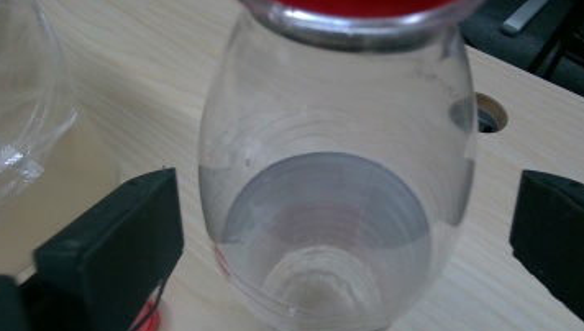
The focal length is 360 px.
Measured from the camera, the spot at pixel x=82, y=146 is 21.9 cm away.
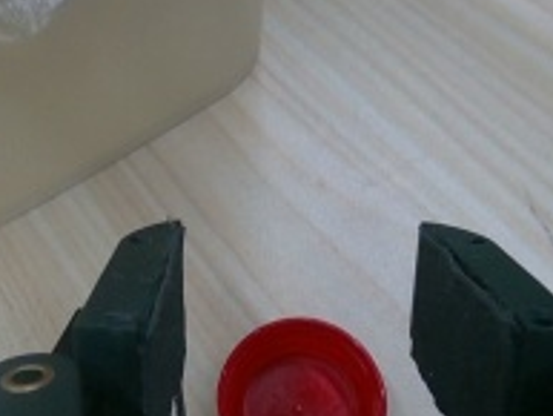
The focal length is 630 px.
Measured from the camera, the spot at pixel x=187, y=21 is 14.3 cm away.
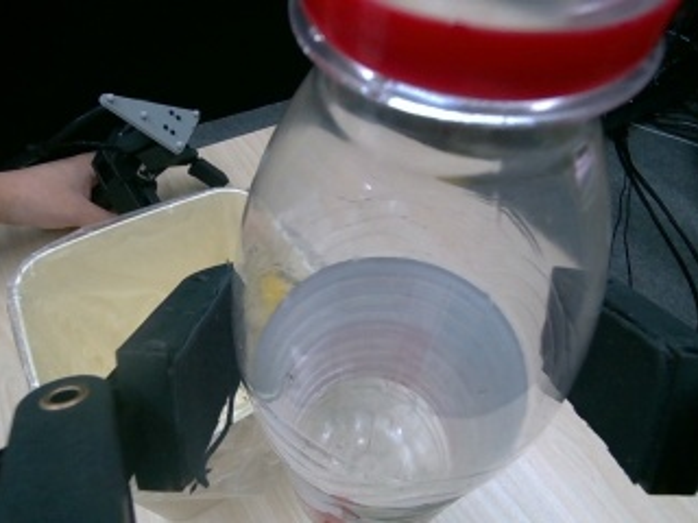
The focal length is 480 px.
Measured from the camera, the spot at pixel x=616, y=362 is 7.7 cm away.
